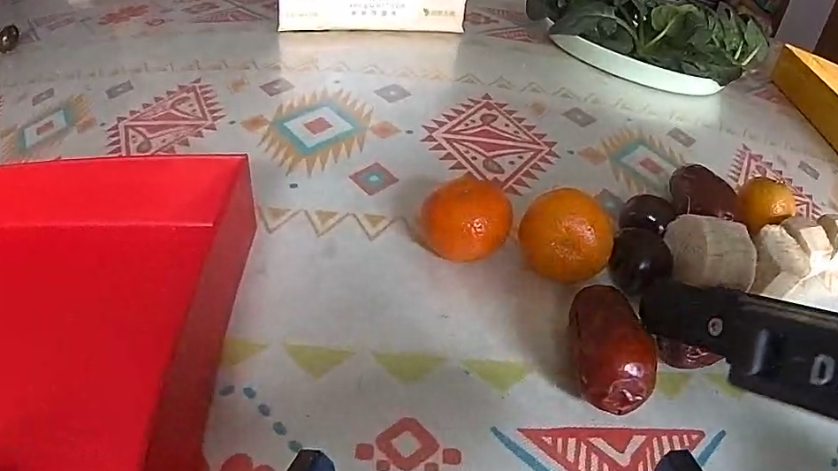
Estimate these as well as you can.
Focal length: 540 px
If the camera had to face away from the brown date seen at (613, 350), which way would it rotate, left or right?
left
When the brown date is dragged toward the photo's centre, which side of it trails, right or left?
right
